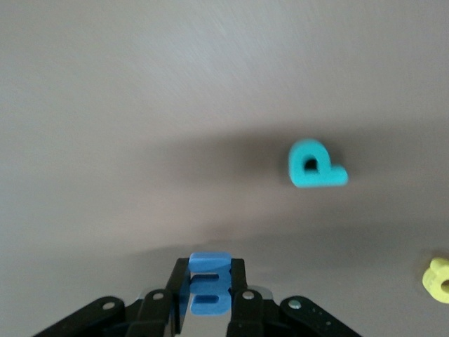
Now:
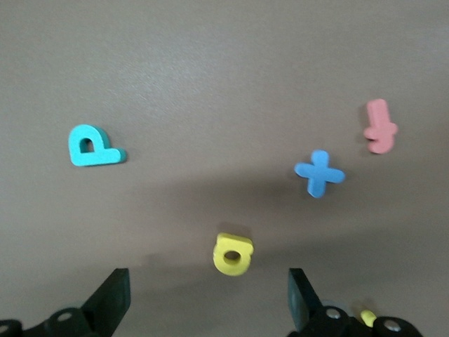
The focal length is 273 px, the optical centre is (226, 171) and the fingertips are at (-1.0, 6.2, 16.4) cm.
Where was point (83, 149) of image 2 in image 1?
[305, 169]
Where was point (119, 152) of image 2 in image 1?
[346, 173]
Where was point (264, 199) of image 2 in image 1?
out of view
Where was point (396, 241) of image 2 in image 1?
out of view
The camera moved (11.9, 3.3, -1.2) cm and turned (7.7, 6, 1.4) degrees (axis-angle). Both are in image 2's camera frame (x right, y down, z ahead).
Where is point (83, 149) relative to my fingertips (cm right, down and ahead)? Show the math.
Same point in image 1: (305, 169)
Lens distortion: small
Without the rotation = (305, 169) rotated by (-7.7, -6, -1.4) degrees = (276, 204)
Parallax in x = 276 - 83 = 193 px
Pixels from centre = 276 - 226 = 50 px
Depth = (focal length * move right - pixels from centre * move ahead) / parallax = (273 * 11.9 - 50 * (-1.2)) / 193 = (3248.7 - (-60)) / 193 = 3308.7 / 193 = 17.1 cm
Right of the camera = (x - centre x) * depth / focal length = (83 - 226) * 17.1 / 273 = -9.0 cm
Down from the camera = (y - centre y) * depth / focal length = (149 - 171) * 17.1 / 273 = -1.4 cm
From the fingertips = (right, down, depth) - fingertips = (-9.0, -1.4, 17.1) - (-1.0, 6.2, 16.4) = (-8.0, -7.6, 0.7) cm
Is that point where the fingertips would close? no
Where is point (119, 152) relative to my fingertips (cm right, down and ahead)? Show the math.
Same point in image 1: (346, 173)
Lens distortion: small
Without the rotation = (346, 173) rotated by (-7.7, -6, -1.4) degrees = (315, 207)
Parallax in x = 315 - 119 = 196 px
Pixels from centre = 315 - 226 = 89 px
Depth = (focal length * move right - pixels from centre * move ahead) / parallax = (273 * 11.9 - 89 * (-1.2)) / 196 = (3248.7 - (-106.8)) / 196 = 3355.5 / 196 = 17.1 cm
Right of the camera = (x - centre x) * depth / focal length = (119 - 226) * 17.1 / 273 = -6.7 cm
Down from the camera = (y - centre y) * depth / focal length = (152 - 171) * 17.1 / 273 = -1.2 cm
From the fingertips = (right, down, depth) - fingertips = (-6.7, -1.2, 17.1) - (-1.0, 6.2, 16.4) = (-5.7, -7.4, 0.7) cm
Is that point where the fingertips would close? no
